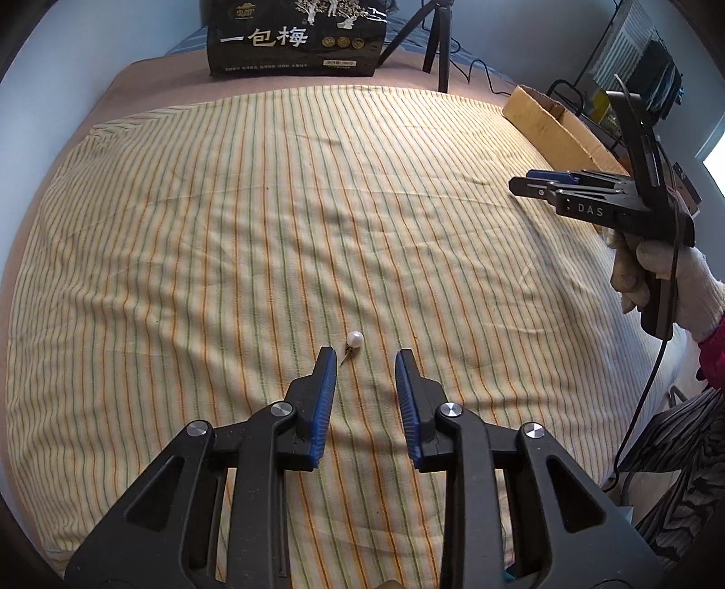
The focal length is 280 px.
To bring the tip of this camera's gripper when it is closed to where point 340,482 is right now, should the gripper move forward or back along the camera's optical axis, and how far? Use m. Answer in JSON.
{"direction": "back", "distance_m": 0.022}

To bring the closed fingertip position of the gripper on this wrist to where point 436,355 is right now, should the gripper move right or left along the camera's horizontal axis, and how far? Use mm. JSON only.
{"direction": "right", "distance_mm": 41}

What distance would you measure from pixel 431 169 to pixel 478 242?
0.078 m

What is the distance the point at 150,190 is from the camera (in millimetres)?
156

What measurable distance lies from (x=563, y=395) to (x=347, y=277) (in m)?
0.172

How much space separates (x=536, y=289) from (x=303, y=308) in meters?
0.170

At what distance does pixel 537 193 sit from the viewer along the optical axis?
20.4 centimetres

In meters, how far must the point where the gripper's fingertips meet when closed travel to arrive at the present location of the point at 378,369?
0.015

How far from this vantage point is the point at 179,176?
0.547 ft

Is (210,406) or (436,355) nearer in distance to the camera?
(210,406)

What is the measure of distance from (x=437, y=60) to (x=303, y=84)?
0.411m

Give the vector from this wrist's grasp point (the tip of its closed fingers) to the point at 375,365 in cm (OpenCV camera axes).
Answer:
(0.7, 0.7, 1.0)

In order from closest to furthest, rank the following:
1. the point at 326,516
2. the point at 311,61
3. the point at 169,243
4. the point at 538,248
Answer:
the point at 326,516 → the point at 169,243 → the point at 538,248 → the point at 311,61

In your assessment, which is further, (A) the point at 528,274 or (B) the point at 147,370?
(A) the point at 528,274

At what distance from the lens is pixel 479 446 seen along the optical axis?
0.058 metres

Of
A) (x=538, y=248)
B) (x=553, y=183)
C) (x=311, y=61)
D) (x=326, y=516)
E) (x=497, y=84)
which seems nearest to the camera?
(x=326, y=516)

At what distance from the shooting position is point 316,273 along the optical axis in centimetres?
15.5

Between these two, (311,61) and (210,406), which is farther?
(311,61)

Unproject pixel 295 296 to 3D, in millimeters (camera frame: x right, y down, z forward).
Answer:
(-36, 6, 147)

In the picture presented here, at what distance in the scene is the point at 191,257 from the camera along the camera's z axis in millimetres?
142

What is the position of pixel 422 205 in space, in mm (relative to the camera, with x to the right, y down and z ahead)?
(44, -58, 197)

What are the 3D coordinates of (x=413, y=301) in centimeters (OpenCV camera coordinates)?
(2.9, 1.0, 16.0)

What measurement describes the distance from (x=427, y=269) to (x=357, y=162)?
10.4cm

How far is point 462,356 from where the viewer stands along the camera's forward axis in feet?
0.495

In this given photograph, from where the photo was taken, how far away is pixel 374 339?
146 millimetres

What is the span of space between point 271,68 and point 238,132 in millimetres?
163

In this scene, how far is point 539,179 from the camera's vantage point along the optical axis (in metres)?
0.201
